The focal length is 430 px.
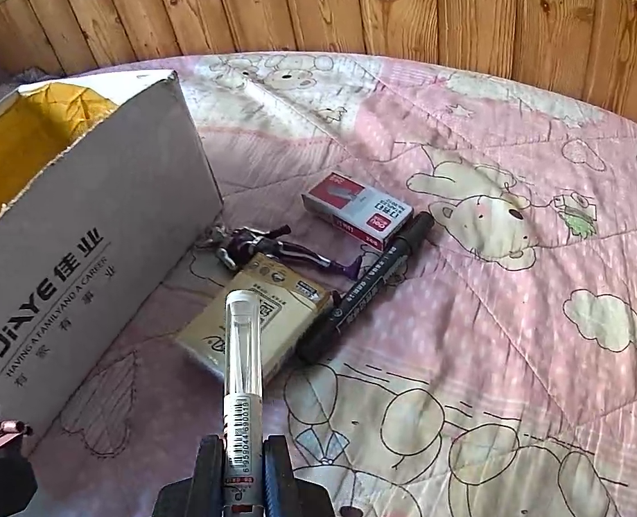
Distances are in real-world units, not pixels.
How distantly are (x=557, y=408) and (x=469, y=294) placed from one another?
0.289 ft

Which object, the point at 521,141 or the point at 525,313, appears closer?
the point at 525,313

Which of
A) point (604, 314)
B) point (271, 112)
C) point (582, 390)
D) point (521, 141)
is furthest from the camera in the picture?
point (271, 112)

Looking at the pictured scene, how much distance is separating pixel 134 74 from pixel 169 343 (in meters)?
0.182

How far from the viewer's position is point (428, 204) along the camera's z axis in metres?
0.308

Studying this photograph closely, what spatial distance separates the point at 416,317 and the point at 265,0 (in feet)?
1.482

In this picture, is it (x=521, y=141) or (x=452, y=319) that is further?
(x=521, y=141)

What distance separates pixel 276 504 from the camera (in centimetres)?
8.1

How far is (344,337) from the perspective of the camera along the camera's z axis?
239 mm

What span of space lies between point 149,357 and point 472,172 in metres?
0.276

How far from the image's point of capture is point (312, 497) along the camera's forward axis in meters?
0.086

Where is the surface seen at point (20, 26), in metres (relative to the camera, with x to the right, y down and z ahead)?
(-0.510, -0.471, 0.565)

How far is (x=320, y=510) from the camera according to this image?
82 mm

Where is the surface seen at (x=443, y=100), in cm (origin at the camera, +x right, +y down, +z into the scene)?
(13.3, -16.6, 41.2)

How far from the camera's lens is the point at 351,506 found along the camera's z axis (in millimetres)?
176

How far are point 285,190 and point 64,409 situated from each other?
0.226 metres

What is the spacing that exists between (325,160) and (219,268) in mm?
133

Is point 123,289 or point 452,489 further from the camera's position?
point 123,289

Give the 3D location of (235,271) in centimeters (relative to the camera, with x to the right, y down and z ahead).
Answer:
(-5.4, 0.8, 27.7)

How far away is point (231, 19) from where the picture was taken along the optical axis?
1.677 ft

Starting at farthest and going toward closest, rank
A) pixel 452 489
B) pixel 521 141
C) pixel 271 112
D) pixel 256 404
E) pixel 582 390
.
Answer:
1. pixel 271 112
2. pixel 521 141
3. pixel 582 390
4. pixel 452 489
5. pixel 256 404

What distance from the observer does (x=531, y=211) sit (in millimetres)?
298

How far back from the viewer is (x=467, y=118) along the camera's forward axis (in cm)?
38.7
